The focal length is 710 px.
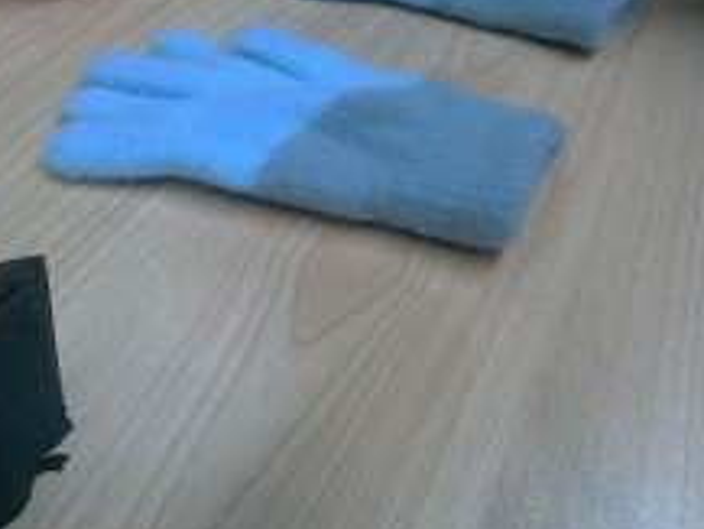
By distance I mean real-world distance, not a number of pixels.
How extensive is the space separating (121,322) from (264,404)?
3.7 centimetres

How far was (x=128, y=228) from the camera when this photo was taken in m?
0.171

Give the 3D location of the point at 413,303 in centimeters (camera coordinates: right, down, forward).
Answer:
(1.4, 0.9, 16.3)

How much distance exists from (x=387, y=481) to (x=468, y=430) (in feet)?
0.068

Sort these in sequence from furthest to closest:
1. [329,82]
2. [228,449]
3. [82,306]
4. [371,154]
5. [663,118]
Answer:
[663,118], [329,82], [371,154], [82,306], [228,449]

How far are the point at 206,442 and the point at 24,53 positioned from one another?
155 millimetres

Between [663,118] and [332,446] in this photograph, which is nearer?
[332,446]

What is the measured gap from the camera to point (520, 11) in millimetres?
255

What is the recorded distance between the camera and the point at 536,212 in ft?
0.625

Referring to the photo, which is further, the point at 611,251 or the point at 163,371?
the point at 611,251

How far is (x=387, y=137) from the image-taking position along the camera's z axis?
183 millimetres

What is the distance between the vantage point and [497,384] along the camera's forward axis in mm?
150

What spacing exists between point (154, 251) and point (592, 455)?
0.348 ft

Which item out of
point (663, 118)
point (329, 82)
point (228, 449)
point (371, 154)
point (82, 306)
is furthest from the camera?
point (663, 118)

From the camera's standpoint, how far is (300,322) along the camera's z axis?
0.512 feet

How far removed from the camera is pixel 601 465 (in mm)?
139

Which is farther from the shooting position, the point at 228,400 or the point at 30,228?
the point at 30,228

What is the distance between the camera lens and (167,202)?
17.9 cm

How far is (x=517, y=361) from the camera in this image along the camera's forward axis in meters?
0.155

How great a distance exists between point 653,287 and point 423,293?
5.9cm

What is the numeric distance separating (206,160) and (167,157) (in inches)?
0.41

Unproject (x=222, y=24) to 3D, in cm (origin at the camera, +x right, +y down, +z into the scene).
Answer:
(-4.6, -8.4, 24.6)

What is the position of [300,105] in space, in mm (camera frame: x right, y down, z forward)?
(-14, -44, 194)
